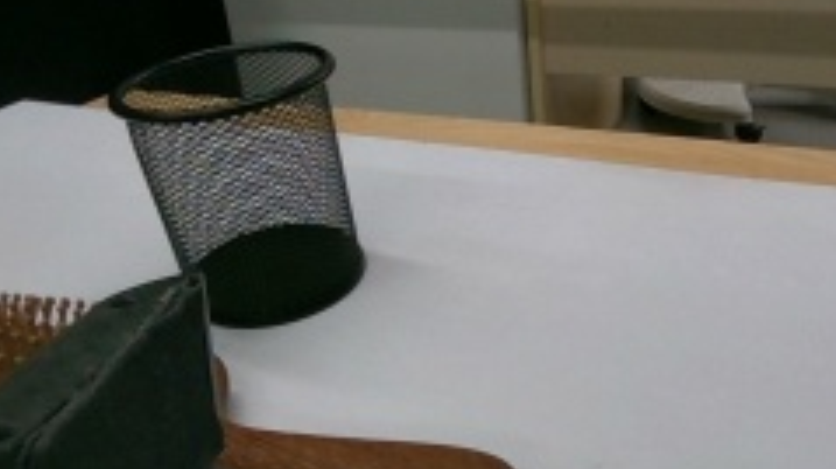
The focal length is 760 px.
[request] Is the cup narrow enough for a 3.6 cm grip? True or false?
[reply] False
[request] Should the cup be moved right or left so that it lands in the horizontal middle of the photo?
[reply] Right
